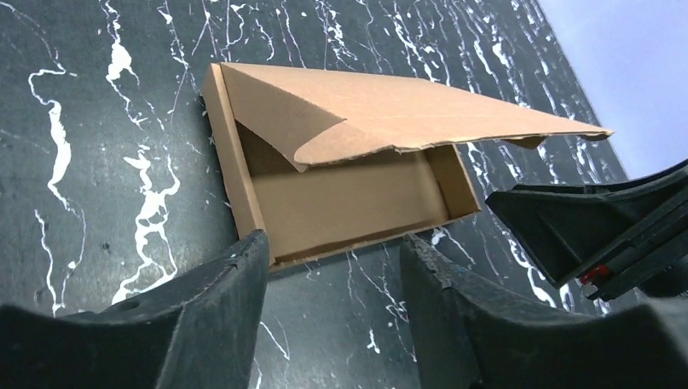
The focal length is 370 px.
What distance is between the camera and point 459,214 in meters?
0.325

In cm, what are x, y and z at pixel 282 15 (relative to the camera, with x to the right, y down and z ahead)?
(-5.3, -15.5, 31.8)

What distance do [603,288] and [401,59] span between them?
0.277m

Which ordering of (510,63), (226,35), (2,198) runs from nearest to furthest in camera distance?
(2,198)
(226,35)
(510,63)

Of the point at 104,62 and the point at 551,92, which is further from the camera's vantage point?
the point at 551,92

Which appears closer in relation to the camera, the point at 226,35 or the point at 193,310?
the point at 193,310

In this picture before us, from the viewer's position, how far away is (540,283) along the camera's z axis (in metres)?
0.379

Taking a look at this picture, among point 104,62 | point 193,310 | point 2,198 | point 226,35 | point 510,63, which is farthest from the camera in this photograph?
point 510,63

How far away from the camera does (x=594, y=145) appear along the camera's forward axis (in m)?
0.593

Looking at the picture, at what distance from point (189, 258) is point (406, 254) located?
0.432ft

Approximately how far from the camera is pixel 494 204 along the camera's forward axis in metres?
0.282

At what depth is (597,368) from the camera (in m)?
0.042

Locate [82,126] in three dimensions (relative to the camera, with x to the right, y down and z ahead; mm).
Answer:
(-146, -38, 201)

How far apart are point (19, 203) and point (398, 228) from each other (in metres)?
0.234

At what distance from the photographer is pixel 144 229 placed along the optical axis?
0.200 m

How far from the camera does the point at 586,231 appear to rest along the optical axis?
0.235 metres

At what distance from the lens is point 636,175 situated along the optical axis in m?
0.626

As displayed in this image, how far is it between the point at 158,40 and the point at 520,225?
284 mm

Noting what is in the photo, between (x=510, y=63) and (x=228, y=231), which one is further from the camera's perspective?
(x=510, y=63)

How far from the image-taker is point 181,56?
250mm

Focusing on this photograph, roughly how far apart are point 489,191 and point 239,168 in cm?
27.8

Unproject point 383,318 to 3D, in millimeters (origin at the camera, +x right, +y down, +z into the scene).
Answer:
(28, 88, 261)

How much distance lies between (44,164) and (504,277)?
361 millimetres
